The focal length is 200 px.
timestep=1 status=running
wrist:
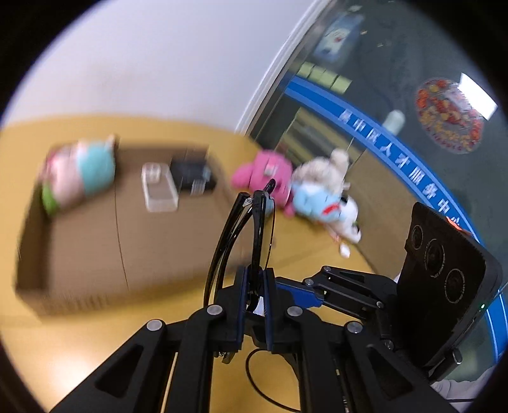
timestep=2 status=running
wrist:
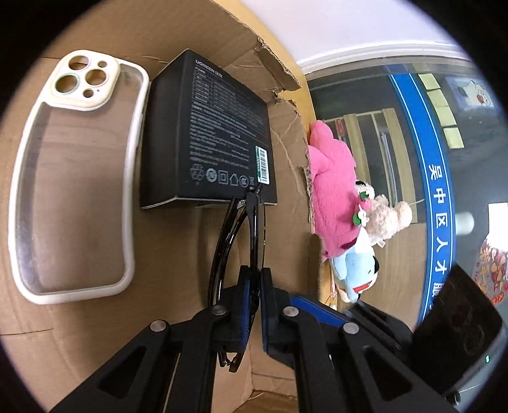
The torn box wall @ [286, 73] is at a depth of 5 inches.
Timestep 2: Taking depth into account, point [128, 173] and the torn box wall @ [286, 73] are 6 inches apart.
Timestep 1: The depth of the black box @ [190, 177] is 17 inches.
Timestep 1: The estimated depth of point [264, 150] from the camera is 43 inches.
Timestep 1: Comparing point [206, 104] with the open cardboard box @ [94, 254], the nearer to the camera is the open cardboard box @ [94, 254].
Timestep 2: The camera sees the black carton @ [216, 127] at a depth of 4 inches.
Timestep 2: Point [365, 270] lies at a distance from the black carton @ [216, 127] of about 16 inches.
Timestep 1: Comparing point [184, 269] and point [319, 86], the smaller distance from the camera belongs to point [184, 269].
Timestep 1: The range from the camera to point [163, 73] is 22 inches.
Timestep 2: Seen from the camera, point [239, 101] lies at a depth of 5 inches.
